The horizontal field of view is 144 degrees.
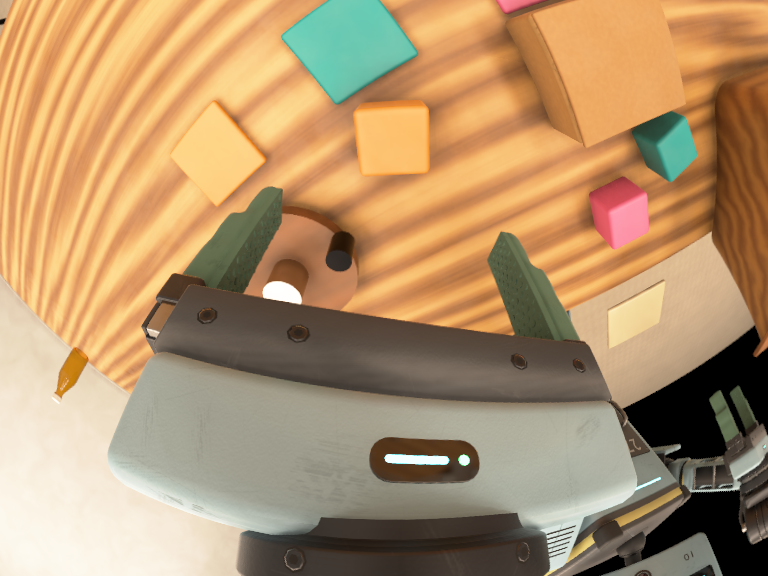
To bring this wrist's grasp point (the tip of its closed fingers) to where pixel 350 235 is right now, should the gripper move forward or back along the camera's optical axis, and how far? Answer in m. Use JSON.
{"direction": "forward", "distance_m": 0.161}

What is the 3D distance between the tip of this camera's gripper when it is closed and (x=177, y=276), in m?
0.102

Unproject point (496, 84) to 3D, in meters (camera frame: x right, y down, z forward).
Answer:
(0.105, -0.190, 0.228)

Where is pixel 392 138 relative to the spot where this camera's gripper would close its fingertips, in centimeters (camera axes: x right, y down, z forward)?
(0.3, -8.8, 7.6)

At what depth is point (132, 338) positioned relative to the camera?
50.7 cm

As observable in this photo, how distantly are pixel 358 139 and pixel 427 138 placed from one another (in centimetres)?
5.6

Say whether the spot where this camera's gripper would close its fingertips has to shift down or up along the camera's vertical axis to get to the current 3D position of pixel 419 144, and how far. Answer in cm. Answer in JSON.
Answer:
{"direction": "up", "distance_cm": 8.4}

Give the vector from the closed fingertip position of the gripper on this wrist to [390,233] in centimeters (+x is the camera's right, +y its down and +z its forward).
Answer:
(0.3, -3.0, 19.3)

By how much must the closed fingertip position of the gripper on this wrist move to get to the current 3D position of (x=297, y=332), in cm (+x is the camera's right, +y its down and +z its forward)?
(-2.2, 4.1, -8.9)

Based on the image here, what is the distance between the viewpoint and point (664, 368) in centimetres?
235.0

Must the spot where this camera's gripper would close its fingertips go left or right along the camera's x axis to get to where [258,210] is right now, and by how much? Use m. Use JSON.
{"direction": "left", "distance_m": 0.056}

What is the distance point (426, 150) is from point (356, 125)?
0.060 m

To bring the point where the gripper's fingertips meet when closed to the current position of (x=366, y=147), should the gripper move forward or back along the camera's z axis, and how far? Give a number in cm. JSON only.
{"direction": "forward", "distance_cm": 8.1}

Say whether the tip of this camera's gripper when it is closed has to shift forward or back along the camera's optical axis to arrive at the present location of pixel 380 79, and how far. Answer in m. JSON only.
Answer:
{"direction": "forward", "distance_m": 0.082}

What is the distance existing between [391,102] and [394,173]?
65 millimetres

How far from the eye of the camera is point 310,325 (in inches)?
2.46

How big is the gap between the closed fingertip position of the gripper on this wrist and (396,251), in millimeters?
210

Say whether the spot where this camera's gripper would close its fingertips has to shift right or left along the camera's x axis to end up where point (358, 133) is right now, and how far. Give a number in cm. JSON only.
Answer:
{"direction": "left", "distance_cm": 2.5}

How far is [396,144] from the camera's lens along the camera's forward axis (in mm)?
228

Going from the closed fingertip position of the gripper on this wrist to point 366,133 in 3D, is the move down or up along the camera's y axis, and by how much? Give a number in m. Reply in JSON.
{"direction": "up", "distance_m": 0.091}
